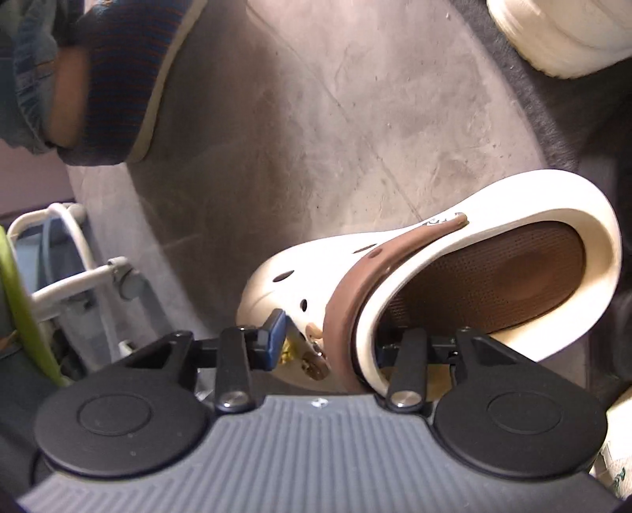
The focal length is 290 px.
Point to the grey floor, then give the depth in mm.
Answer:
(316, 118), 234 mm

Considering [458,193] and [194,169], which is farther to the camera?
[194,169]

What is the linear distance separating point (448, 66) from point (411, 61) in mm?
30

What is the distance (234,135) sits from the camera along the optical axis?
0.27 meters

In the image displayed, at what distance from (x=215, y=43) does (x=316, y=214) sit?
236 millimetres

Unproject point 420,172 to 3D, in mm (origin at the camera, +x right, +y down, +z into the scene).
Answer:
(76, -63, 211)

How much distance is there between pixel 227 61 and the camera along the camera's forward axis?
0.25m

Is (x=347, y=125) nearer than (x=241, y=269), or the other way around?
(x=347, y=125)

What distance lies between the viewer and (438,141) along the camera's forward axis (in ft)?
0.66

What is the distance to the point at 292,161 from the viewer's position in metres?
0.25

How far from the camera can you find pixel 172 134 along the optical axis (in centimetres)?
31.0

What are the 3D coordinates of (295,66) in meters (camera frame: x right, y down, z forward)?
(-0.024, -0.172, 0.227)

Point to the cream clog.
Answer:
(433,276)

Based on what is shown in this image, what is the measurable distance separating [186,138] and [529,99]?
0.35m

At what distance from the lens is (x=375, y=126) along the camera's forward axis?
217 mm

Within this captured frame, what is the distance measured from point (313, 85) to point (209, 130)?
13.0cm

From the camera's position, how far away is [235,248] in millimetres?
306

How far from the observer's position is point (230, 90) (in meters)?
0.26

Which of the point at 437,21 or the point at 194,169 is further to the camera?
the point at 194,169
